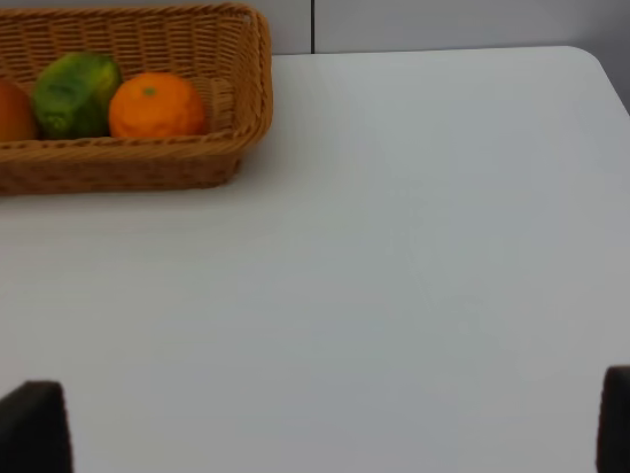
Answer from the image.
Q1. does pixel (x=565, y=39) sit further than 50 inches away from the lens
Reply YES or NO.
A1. NO

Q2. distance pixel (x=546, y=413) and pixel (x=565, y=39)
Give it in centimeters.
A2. Around 42.2 centimeters.

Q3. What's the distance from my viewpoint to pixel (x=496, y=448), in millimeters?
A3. 388 millimeters, roughly.

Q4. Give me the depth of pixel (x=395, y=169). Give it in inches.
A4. Approximately 21.9 inches.

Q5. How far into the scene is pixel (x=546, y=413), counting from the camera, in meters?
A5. It's 0.402 meters away.

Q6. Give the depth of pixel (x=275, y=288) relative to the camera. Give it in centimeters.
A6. The depth is 47.1 centimeters.

